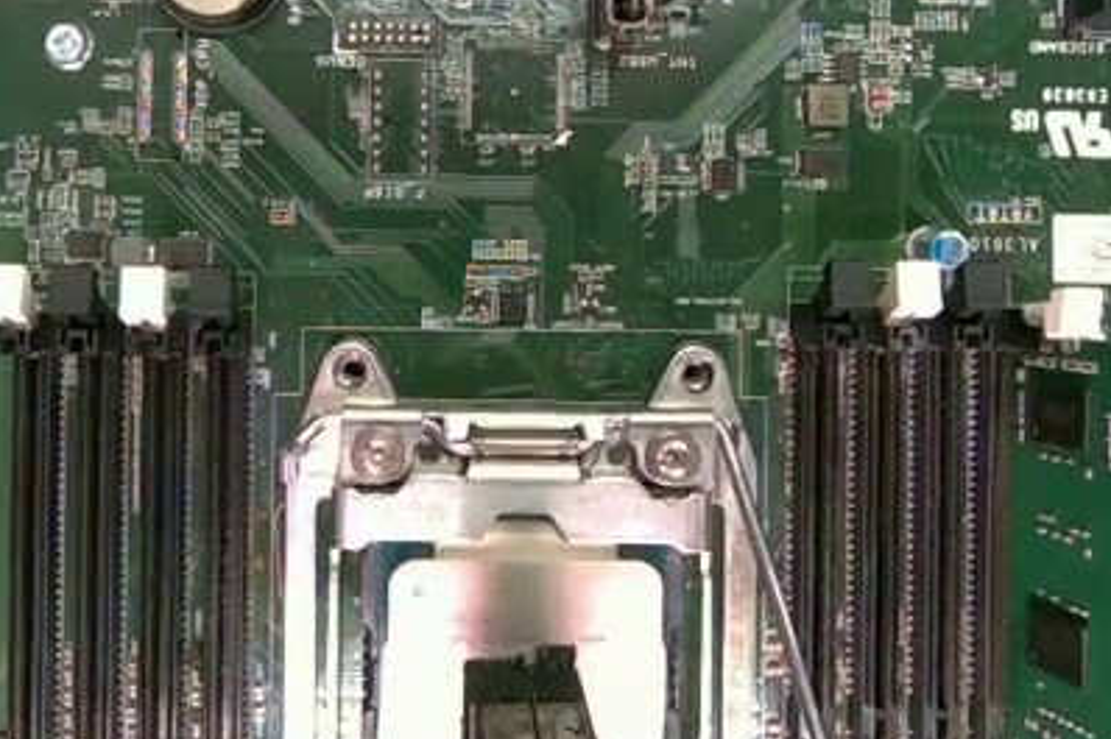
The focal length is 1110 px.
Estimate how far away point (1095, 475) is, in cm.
15.7
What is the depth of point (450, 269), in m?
0.179
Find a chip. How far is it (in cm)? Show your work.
Position in the image: (1053, 628)
Edge pixels: (1053, 677), (1060, 602)
Span in pixels = sqrt((1060 - 1053)^2 + (677 - 602)^2) = 75 px
Real span: about 1.1 cm
Depth = focal length * real span / span in pixels = 1110 * 1.1 / 75 = 16.3 cm
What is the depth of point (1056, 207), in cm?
18.2
